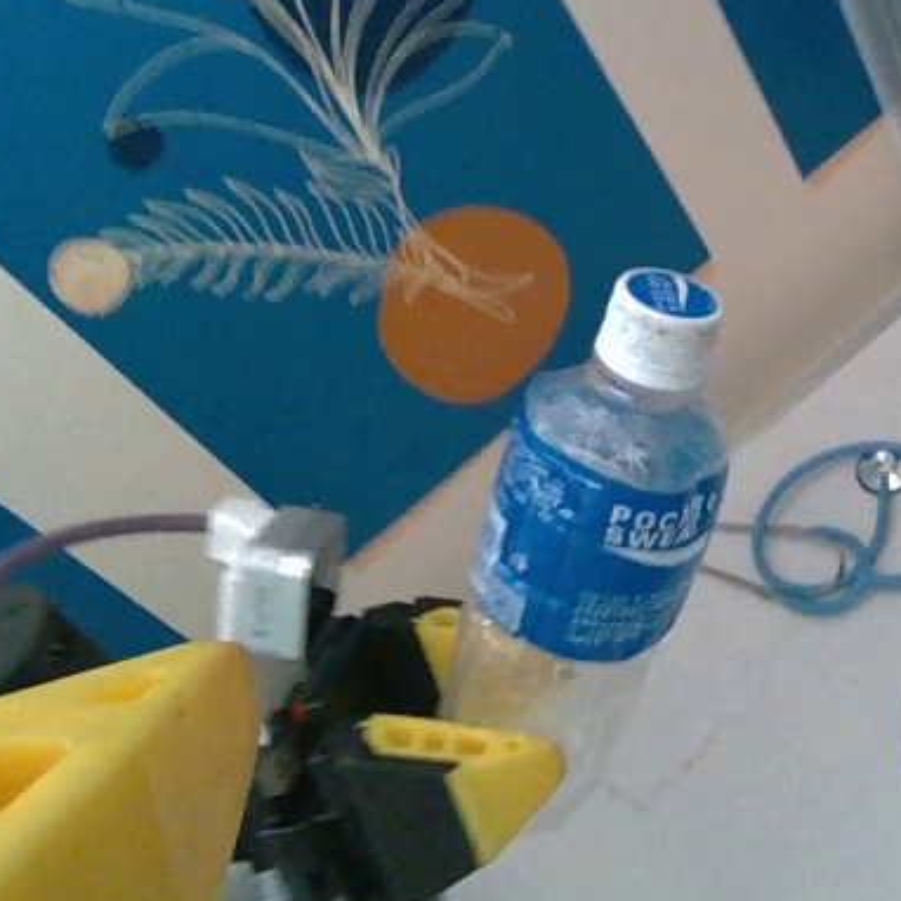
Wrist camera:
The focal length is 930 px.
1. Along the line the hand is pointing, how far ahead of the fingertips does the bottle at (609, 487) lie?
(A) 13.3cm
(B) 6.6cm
A
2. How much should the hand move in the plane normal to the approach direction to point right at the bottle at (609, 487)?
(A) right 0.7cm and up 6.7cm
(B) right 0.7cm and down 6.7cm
B
